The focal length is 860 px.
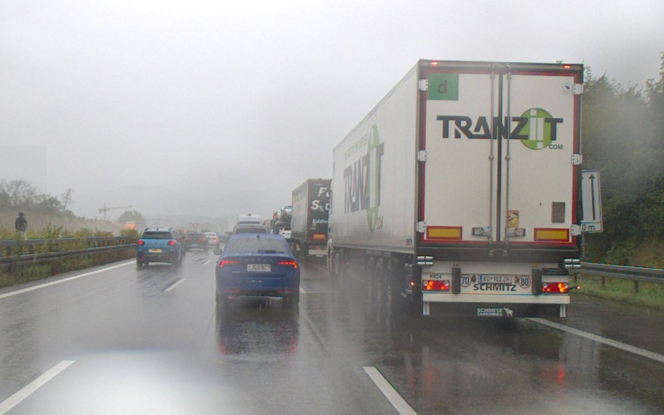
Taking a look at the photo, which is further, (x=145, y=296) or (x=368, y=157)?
(x=145, y=296)

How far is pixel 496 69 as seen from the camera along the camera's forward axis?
1335 cm

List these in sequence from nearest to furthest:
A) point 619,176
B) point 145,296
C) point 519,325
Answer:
point 519,325 < point 619,176 < point 145,296

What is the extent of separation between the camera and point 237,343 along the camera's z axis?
662 inches

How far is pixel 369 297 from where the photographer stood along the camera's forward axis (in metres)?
13.3

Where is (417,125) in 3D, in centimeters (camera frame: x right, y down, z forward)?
(130, -120, 1339)

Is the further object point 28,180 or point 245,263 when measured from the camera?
point 28,180

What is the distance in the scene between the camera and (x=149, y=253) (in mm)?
35489

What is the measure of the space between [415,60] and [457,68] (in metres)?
0.67

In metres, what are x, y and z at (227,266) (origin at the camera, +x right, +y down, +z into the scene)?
(-2.07, 1.11, 16.97)

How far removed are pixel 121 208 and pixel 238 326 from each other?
1544 centimetres

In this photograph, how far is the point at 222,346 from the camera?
16.7m

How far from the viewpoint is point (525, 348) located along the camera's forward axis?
29.6m

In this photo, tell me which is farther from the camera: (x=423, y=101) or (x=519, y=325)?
(x=519, y=325)

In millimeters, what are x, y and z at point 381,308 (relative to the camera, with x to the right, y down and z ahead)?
(754, 1494, 13397)

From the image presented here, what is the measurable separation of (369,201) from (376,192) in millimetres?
165

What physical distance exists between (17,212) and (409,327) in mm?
20880

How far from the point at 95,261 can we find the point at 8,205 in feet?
24.0

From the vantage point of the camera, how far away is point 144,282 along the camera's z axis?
3547 cm

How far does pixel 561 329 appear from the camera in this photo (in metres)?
29.7

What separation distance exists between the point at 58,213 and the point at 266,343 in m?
16.1

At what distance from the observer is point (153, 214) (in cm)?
3134

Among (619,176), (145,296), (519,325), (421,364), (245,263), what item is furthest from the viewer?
(145,296)
